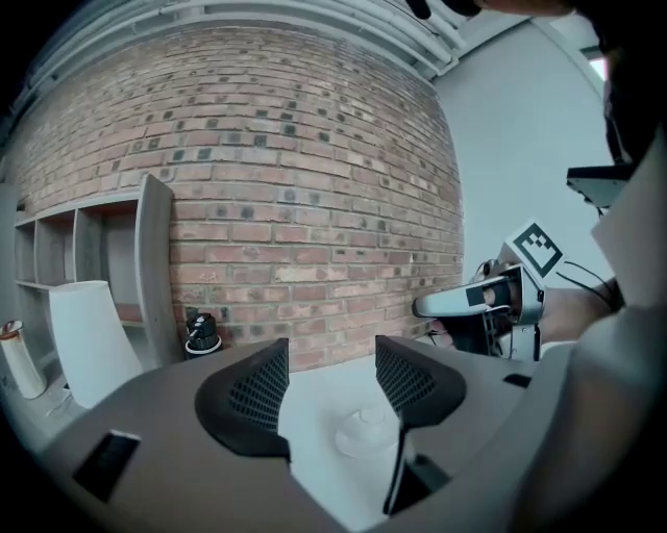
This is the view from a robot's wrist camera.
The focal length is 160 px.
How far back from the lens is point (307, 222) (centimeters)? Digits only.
45.9
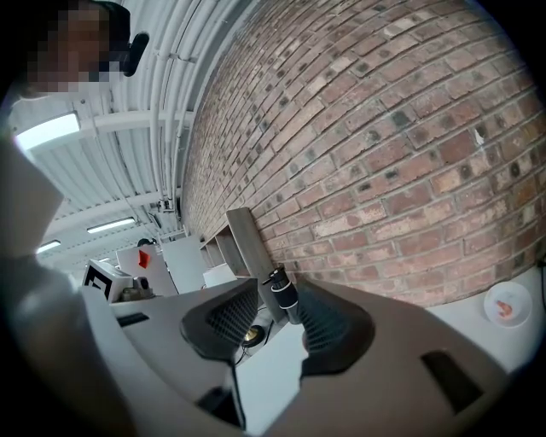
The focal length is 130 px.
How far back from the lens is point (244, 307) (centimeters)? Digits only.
8.4
